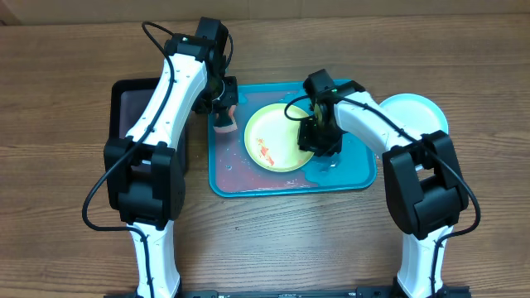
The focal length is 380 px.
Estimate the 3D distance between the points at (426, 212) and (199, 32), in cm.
48.6
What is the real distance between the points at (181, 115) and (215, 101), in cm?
21.9
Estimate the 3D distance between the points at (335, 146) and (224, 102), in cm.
26.7
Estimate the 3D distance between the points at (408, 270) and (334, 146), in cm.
30.8
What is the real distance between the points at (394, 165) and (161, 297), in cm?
44.9
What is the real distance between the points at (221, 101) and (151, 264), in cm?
34.7
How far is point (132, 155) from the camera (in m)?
0.533
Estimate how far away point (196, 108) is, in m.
0.787
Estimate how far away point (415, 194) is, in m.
0.506
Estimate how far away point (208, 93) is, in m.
0.743
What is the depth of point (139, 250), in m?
0.593
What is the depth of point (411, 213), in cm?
50.7
